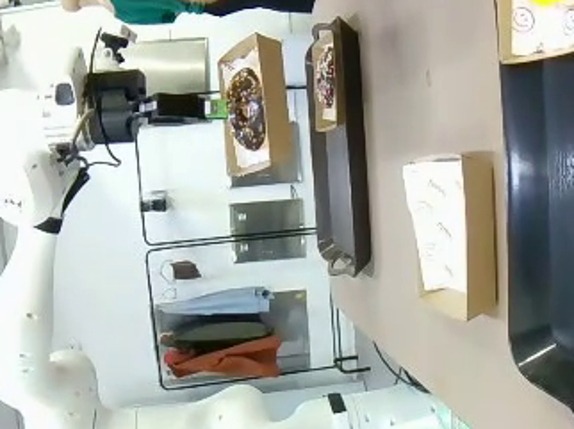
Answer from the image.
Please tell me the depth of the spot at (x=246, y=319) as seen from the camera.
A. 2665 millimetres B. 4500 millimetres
B
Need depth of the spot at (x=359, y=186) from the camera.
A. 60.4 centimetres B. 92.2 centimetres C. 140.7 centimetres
B
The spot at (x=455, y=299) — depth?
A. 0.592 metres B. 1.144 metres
A
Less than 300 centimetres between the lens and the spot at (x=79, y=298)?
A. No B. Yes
A
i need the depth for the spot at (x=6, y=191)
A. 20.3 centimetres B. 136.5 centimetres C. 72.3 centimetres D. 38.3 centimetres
C
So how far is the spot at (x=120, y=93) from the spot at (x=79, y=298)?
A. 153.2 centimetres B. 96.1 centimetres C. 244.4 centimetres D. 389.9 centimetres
D
